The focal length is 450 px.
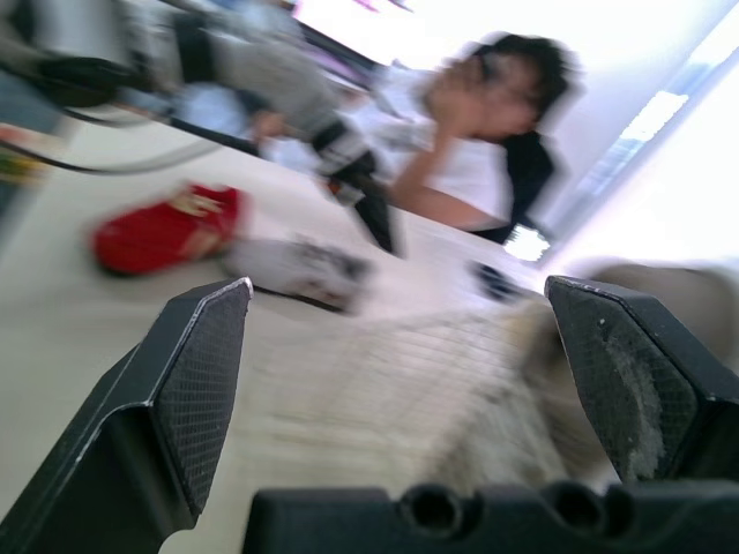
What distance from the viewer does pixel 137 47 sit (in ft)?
0.961

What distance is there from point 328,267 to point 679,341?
41.8 centimetres

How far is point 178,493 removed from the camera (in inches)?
2.65

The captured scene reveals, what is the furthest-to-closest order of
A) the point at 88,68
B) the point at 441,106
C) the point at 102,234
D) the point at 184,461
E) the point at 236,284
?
the point at 441,106, the point at 102,234, the point at 88,68, the point at 236,284, the point at 184,461

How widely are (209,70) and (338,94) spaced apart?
0.339 ft

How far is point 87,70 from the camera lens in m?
0.280

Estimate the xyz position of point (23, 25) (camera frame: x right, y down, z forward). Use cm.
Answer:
(-19.8, -14.1, 26.0)

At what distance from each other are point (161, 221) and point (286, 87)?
0.174 m

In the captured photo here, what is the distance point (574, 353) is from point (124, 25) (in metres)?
0.327

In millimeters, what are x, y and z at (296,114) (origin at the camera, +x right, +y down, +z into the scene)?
(-59, -128, 369)

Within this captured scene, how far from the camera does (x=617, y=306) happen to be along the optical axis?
7.6cm

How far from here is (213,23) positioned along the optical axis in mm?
318

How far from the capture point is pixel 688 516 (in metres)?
0.045

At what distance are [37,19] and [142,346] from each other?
296 millimetres

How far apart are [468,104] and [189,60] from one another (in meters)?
0.693

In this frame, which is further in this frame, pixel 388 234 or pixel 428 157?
pixel 428 157

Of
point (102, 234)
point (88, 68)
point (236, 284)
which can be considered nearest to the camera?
point (236, 284)

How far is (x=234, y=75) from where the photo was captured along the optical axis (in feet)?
1.109

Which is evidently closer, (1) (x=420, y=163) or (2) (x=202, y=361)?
(2) (x=202, y=361)

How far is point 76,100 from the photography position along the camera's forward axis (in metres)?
0.289

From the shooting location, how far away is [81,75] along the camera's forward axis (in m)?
0.281

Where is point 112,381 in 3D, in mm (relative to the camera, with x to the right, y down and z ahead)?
(-36, 15, 62)

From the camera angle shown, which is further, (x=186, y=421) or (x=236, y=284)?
(x=236, y=284)
